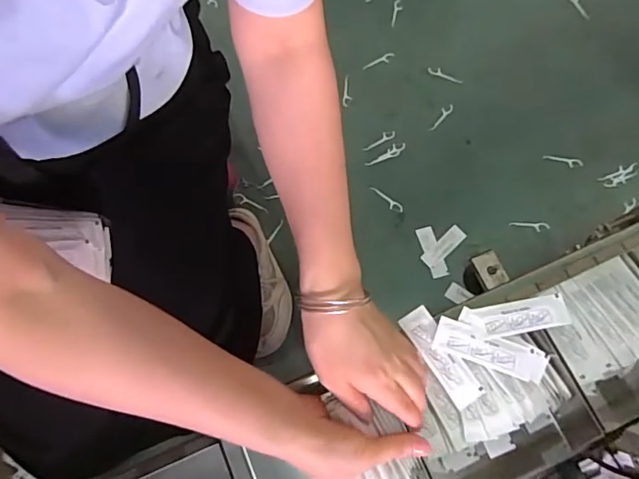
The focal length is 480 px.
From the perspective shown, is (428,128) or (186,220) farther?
(428,128)

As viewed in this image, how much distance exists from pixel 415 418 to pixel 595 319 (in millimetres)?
227

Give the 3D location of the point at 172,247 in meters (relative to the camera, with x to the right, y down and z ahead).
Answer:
(-0.143, 0.007, 0.471)

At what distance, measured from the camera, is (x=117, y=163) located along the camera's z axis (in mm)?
450

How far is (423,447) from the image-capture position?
405 millimetres

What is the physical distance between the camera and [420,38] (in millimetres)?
1036

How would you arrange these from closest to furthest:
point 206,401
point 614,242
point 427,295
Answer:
point 206,401 → point 614,242 → point 427,295

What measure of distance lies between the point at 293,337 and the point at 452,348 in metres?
0.402

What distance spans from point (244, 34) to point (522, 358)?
1.210 feet

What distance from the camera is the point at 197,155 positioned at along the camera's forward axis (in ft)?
1.631

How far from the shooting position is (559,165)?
926 millimetres

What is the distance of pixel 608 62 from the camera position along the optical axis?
3.330 ft

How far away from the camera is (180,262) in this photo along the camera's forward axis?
0.470m

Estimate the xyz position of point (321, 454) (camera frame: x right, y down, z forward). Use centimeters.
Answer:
(0.2, 16.0, 36.0)

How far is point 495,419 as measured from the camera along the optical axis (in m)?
0.427

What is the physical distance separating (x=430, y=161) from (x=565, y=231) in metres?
0.275

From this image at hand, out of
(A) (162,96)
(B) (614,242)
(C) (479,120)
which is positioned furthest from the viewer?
(C) (479,120)

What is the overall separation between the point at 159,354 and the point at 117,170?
21.0cm

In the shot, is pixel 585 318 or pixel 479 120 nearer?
pixel 585 318

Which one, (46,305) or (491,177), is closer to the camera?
(46,305)

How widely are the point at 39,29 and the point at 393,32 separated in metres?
0.909

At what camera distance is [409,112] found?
0.969 meters

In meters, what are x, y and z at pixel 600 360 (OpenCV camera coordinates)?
(0.275, 0.119, 0.475)
